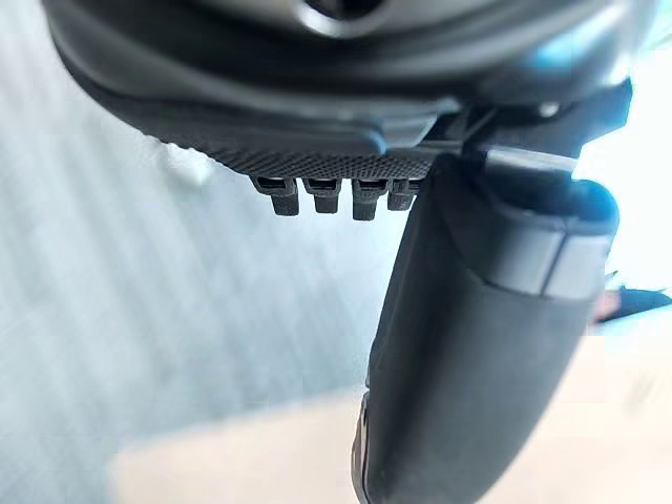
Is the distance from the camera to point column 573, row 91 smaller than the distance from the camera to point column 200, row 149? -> Yes
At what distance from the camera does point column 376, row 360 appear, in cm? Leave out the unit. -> 7.2
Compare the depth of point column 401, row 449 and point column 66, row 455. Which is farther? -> point column 66, row 455
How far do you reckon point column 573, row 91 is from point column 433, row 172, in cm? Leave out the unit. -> 2.2
